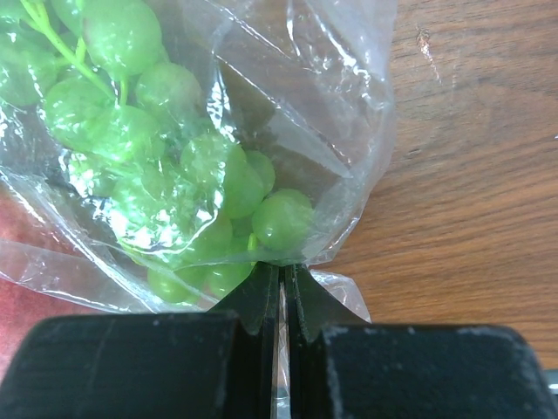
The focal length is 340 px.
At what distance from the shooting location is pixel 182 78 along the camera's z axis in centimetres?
9.9

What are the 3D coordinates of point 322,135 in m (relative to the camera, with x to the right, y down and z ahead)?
(0.013, -0.028, 0.119)

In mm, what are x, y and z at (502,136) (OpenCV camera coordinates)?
(80, -29, 125)

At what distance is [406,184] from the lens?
0.139m

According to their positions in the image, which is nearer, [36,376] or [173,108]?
[36,376]

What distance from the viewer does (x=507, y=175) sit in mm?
134

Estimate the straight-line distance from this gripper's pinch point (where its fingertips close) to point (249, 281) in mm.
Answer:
47

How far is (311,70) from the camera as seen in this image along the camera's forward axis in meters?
0.110

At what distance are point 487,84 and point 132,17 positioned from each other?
0.112 metres

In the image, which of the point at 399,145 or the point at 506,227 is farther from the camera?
the point at 506,227

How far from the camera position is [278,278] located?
0.110 m

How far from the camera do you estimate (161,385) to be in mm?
30

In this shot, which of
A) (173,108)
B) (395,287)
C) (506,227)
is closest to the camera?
(173,108)

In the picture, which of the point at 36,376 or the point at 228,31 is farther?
the point at 228,31

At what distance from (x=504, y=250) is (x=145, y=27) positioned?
0.167 metres

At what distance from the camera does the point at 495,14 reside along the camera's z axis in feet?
0.335

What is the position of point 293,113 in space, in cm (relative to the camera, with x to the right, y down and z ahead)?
(0.2, -3.4, 11.6)

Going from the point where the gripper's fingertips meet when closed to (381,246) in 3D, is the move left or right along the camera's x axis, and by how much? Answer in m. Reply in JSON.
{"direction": "right", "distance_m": 0.046}

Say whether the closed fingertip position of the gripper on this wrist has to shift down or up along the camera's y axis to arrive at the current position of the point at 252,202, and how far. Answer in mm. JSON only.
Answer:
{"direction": "up", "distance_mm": 22}

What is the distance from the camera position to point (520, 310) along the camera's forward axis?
181 mm

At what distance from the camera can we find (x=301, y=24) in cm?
10.4

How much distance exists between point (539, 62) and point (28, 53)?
153 millimetres

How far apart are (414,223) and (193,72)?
107 mm

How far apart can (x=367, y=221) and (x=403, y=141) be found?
39 mm

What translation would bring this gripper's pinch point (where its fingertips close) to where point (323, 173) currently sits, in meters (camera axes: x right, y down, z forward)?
(0.015, -0.033, -0.024)

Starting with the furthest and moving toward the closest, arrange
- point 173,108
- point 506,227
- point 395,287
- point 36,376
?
point 395,287 → point 506,227 → point 173,108 → point 36,376

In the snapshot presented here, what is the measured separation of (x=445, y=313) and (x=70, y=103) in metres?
0.193
